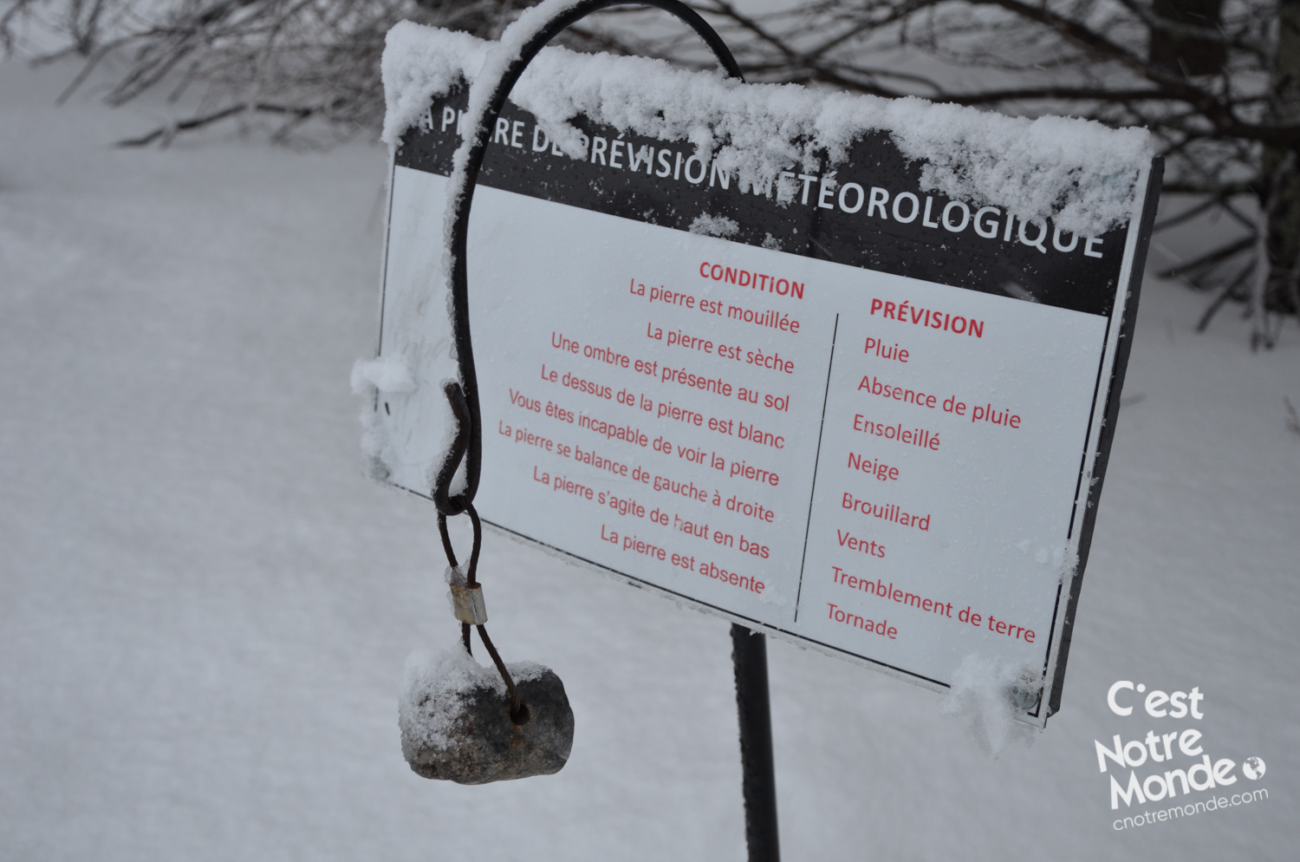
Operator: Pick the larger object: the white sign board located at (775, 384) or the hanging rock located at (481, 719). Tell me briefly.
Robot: I think the white sign board.
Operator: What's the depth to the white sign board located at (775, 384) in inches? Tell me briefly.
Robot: Approximately 38.3 inches.
